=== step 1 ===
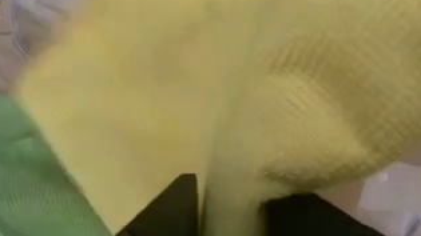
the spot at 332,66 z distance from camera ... 3.8 inches.
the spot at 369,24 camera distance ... 3.7 inches.
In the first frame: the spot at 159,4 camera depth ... 7.0 inches.
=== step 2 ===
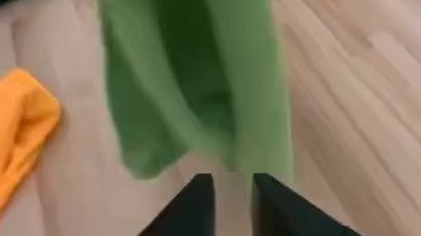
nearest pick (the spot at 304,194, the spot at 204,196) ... The spot at 204,196.
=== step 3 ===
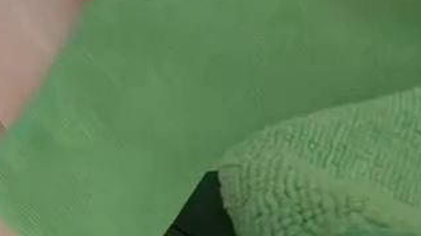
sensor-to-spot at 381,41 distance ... 6.5 inches.
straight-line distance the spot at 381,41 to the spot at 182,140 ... 3.5 inches.
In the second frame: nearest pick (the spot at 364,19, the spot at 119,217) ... The spot at 119,217.
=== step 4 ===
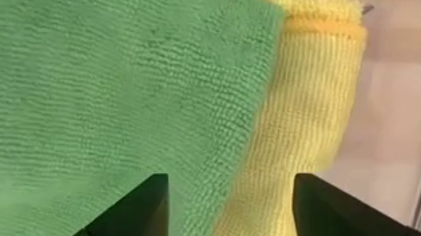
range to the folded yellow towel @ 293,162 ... 7.0 inches.
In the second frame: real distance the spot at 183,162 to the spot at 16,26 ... 13.3 inches.
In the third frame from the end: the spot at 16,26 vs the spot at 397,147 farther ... The spot at 16,26.
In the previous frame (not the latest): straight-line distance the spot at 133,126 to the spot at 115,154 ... 0.6 inches.
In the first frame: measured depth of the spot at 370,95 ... 3.7 inches.
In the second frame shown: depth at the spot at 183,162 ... 16.3 inches.
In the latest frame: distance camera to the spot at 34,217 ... 6.1 inches.
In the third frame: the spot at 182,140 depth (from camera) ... 7.3 inches.
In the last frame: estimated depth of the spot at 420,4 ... 7.8 inches.
